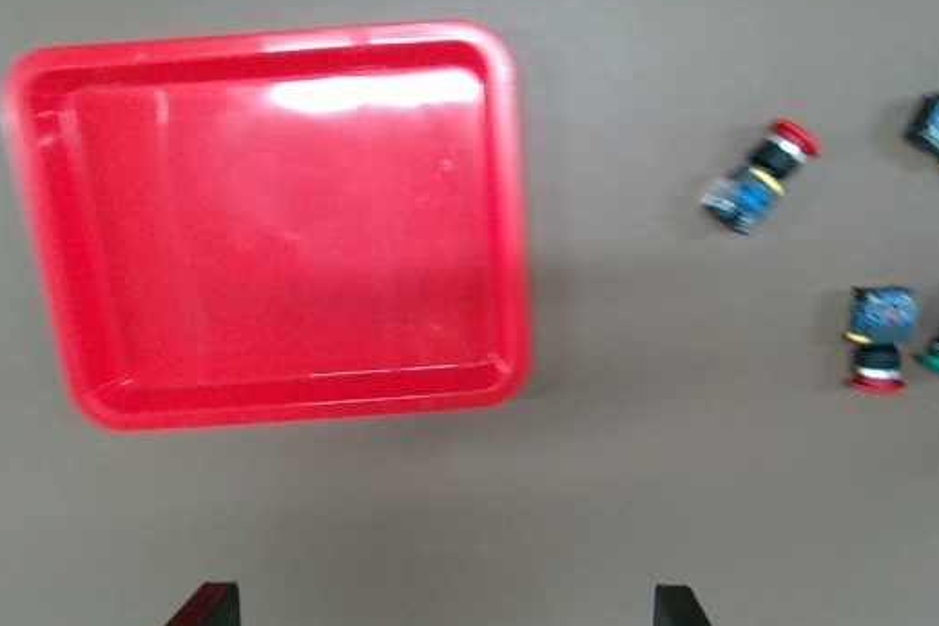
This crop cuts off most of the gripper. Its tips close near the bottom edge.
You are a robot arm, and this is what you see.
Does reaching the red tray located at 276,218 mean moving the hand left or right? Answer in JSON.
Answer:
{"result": "left"}
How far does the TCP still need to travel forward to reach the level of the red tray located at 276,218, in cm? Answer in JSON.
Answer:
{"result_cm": 34.8}
